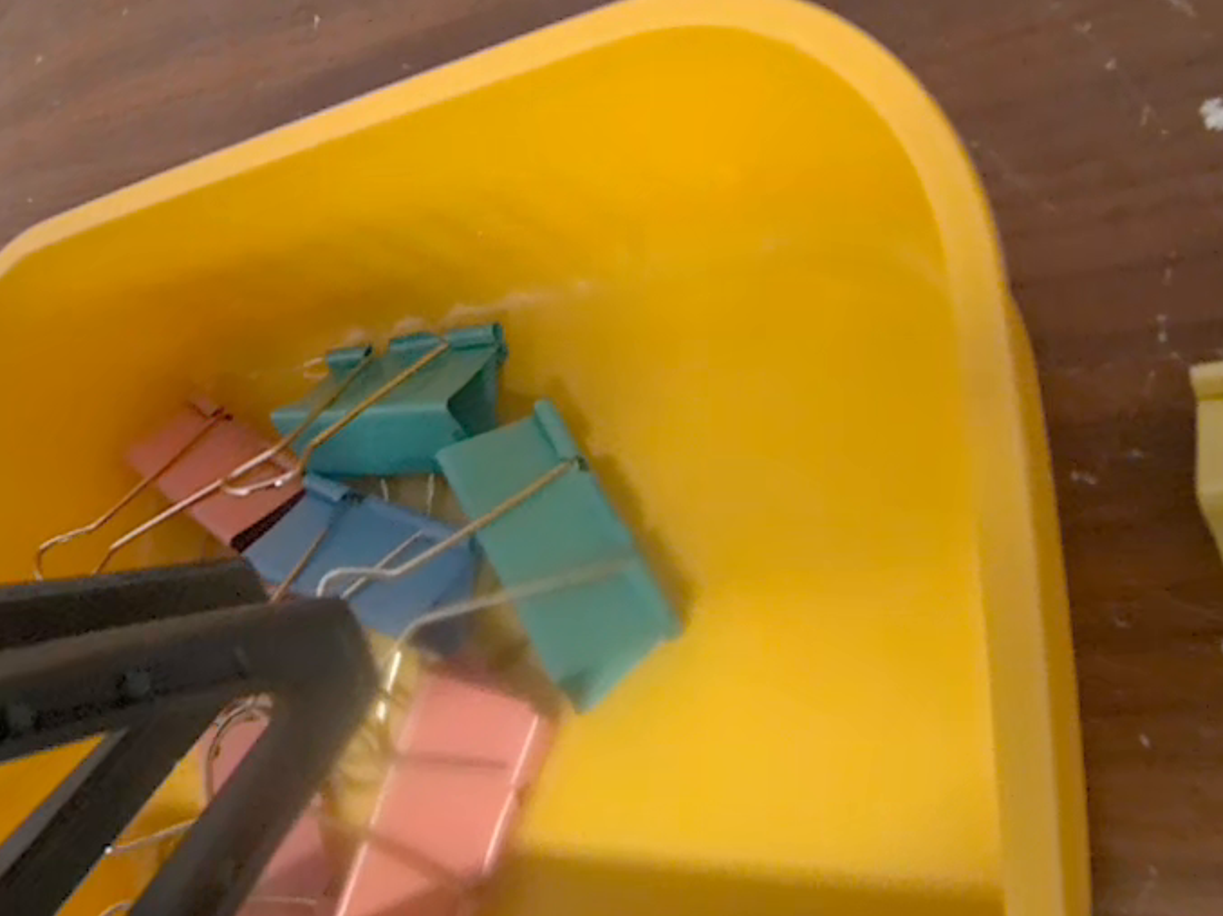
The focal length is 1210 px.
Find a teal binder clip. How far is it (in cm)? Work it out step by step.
Pixel: (593, 607)
Edges: (489, 430), (628, 672)
Size in the image = sqrt((628 - 489)^2 + (672 - 430)^2) = 279 px
Actual size: about 5.2 cm
Distance from the camera = focal length * actual size / size in the image = 1210 * 5.2 / 279 = 22.6 cm
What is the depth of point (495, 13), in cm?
29.2
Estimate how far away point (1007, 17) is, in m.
0.215
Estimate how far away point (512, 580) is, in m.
0.229
